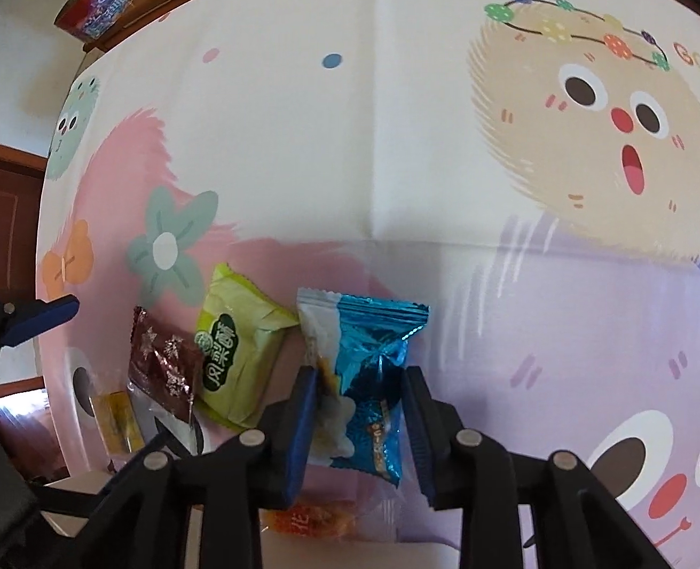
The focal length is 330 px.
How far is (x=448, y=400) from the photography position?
12.5 centimetres

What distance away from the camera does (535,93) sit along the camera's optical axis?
0.380ft

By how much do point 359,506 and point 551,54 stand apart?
249mm

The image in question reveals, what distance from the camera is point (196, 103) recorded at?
15.8 centimetres

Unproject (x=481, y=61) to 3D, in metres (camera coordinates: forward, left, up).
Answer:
(0.121, -0.062, 0.109)

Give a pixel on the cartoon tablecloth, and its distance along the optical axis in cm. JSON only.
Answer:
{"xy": [413, 137], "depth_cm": 13.0}

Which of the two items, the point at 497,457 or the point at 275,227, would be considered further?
the point at 275,227

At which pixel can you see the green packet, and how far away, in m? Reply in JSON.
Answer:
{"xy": [240, 356], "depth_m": 0.128}

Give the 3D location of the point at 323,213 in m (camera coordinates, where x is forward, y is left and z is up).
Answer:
(0.139, 0.011, 0.030)

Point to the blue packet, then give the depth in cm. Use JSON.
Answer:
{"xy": [376, 377], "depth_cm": 11.4}

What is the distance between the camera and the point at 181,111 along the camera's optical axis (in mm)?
161

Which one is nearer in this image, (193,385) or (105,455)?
(193,385)

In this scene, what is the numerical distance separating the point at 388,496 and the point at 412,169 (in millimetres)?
149

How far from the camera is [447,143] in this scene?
0.13 meters

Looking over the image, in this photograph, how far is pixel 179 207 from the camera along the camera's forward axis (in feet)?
0.52

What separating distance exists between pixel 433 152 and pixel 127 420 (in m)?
0.23

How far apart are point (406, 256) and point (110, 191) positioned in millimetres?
203

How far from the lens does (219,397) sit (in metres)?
0.13

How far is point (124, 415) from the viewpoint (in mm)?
160

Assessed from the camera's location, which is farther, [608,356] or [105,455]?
[105,455]
